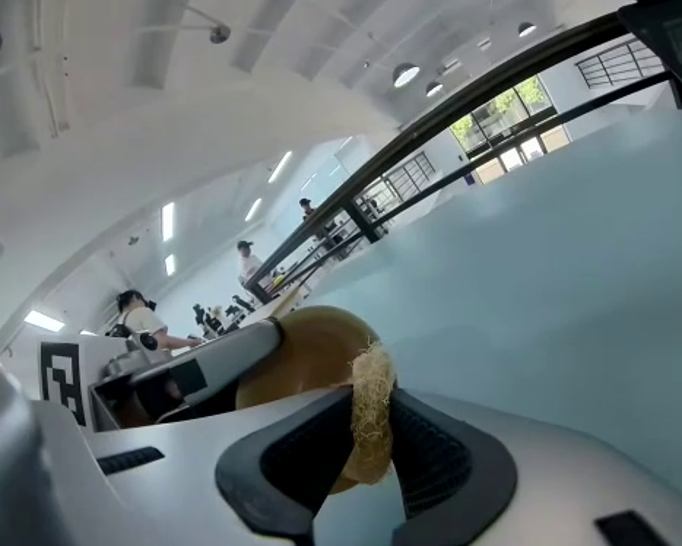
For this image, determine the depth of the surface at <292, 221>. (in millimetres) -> 6359mm
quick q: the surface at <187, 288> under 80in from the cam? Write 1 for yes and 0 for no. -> 0
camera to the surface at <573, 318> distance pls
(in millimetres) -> 119mm
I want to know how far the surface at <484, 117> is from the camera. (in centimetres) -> 460.1cm
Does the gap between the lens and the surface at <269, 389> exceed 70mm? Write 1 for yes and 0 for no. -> 1
